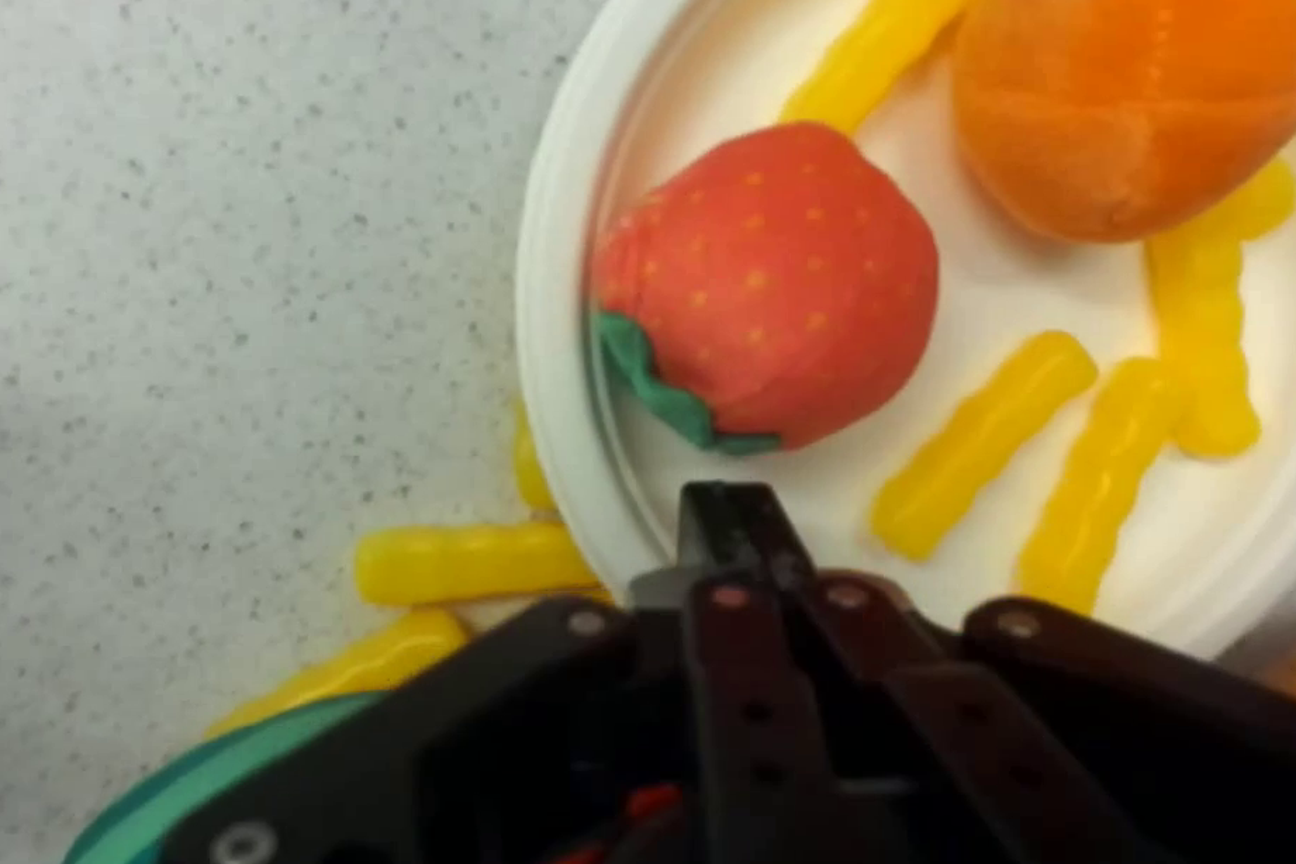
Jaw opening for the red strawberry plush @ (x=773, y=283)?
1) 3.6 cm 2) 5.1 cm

2)

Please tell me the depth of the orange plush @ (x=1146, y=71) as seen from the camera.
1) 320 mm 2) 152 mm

2)

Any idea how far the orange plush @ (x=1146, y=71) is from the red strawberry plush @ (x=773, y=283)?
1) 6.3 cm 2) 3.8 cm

1)

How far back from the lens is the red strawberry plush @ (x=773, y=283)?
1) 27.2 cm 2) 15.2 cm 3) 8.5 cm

2)

